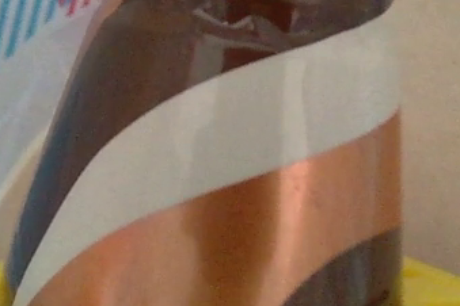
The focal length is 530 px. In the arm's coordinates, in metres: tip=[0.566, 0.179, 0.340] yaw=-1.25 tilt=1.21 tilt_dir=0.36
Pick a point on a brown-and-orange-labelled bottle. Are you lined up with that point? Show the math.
Brown-and-orange-labelled bottle: pixel (205, 257)
Where the gripper would land if it went straight down: (180, 281)
Offset right in the image ≈ 0.007 m
Offset up in the image ≈ -0.013 m (measured parallel to the ground, though from here the point appears above the landing spot)
Image right, in the arm's axes = (cos(yaw), sin(yaw)) = (cos(-1.25), sin(-1.25)) = (0.315, -0.949)
Image up, in the arm's axes = (-sin(yaw), cos(yaw)) = (0.949, 0.315)
Move = offset right × image right + offset up × image up = 0.007 × (0.315, -0.949) + (-0.013) × (0.949, 0.315) = (-0.010, -0.011) m
New position = tip + move = (0.566, 0.179) + (-0.010, -0.011) = (0.556, 0.168) m
Length of the move = √((-0.010)² + (-0.011)²) = 0.015 m
Lined up (within 0.02 m)? 0.015 < 0.02, so yes
